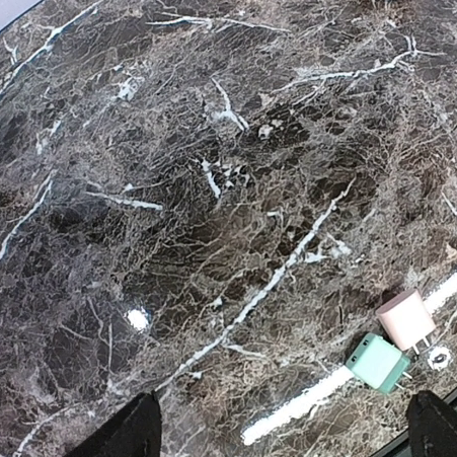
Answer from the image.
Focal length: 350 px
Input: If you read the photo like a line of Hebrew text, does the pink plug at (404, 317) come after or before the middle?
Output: before
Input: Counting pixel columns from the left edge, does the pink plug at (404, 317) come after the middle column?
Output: yes
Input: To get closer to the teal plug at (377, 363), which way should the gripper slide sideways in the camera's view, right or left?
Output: right
